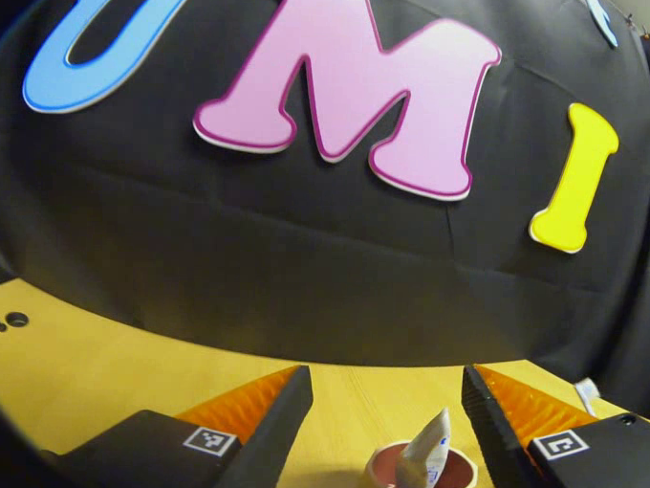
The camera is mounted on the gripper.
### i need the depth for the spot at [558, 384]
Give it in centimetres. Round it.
Depth: 40 cm.

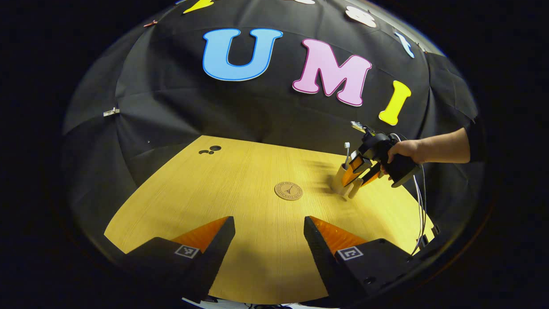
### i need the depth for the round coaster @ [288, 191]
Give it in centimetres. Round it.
Depth: 42 cm.

